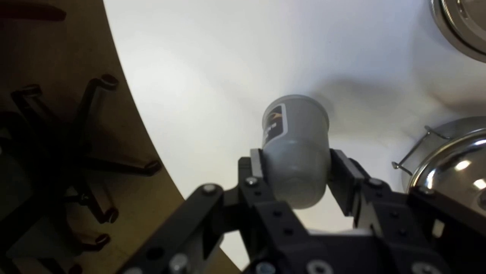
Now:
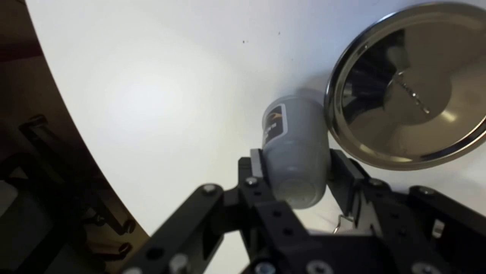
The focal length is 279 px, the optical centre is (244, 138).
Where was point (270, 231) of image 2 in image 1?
on the gripper
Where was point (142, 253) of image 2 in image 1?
on the gripper
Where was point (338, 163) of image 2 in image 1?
on the gripper
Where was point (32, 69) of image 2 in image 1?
[35, 34]
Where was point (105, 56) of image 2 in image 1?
out of view
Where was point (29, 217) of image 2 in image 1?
[8, 180]
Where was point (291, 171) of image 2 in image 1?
moved
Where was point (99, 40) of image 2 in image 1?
out of view
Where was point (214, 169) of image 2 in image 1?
[262, 82]
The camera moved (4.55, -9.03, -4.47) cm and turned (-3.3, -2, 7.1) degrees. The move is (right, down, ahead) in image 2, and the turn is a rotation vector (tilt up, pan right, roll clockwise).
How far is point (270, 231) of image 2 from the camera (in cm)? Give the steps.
Match in image 1: it moves with the camera, so can't triangulate
Depth by eye ≈ 9.0 cm
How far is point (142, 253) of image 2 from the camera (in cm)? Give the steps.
Match in image 1: it moves with the camera, so can't triangulate
Depth by eye ≈ 8.5 cm
